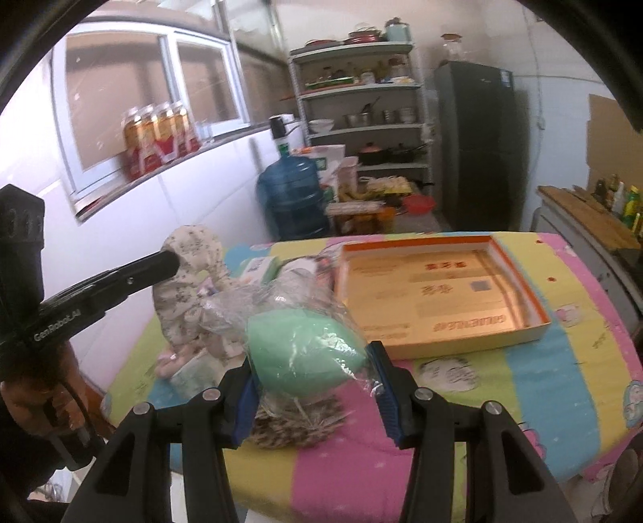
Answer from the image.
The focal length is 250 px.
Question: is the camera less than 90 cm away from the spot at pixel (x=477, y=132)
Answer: Nope.

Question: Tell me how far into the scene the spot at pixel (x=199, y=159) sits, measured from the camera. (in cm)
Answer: It's roughly 64.5 cm from the lens.

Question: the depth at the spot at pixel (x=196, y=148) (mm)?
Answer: About 614 mm from the camera.

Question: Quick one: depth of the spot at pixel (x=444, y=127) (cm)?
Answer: Maybe 159.5 cm.

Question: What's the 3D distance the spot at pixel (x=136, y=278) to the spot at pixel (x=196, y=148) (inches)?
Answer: 26.9 in

